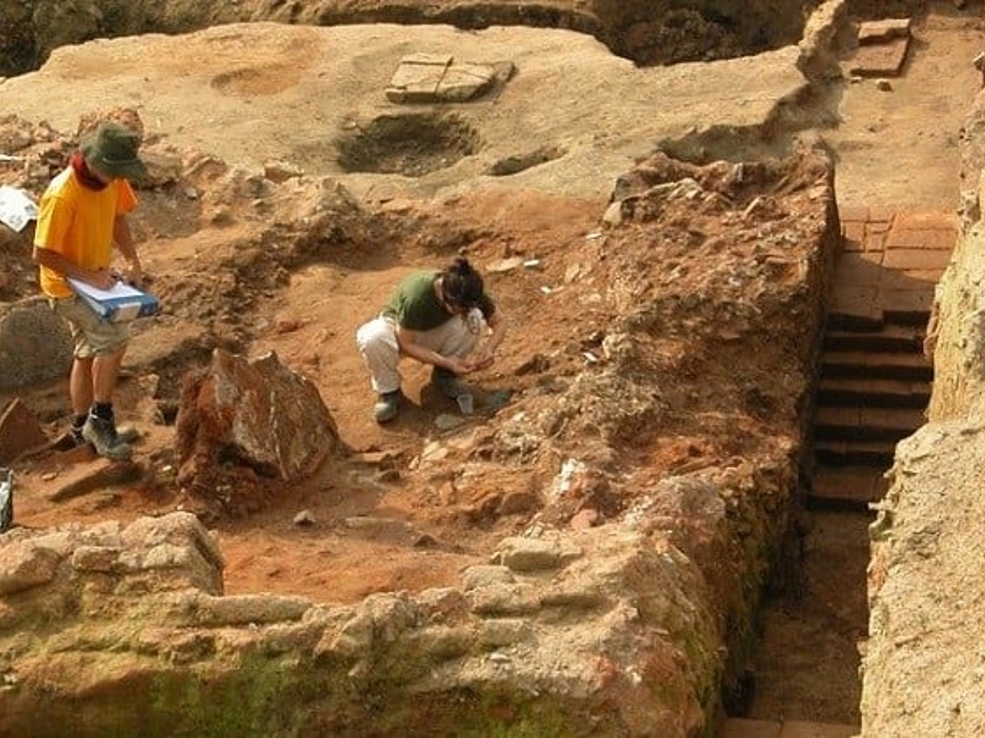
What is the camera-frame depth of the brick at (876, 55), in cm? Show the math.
Opposite edges: (851, 58), (906, 57)
Real size across the view ≈ 35.0 cm
Size in the image = √((906 − 851)² + (58 − 57)²) = 55 px
Focal length ≈ 1940 px
Depth = focal length × real size ÷ size in the image = 1940 × 35.0 ÷ 55 = 1234.5 cm
